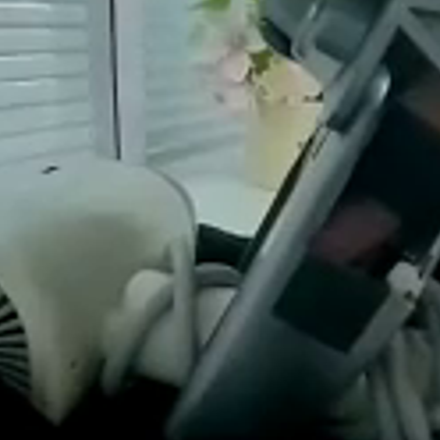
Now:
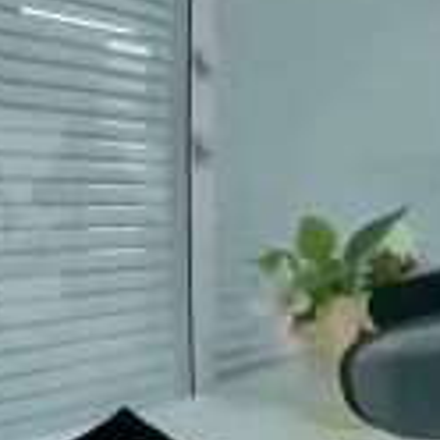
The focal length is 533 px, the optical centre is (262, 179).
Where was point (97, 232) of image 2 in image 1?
out of view
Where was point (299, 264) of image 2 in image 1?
[255, 13]
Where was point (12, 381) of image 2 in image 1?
out of view
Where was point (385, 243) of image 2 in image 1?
out of view
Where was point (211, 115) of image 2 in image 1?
out of view
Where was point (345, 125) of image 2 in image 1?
out of view
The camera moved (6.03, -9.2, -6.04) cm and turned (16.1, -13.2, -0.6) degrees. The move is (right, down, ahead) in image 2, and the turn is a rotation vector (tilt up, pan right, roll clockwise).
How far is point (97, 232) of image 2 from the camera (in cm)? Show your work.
Same point in image 1: out of view, so can't triangulate
Estimated depth ≈ 53.1 cm
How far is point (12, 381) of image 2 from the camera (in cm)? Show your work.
Same point in image 1: out of view, so can't triangulate
Estimated depth ≈ 46.2 cm
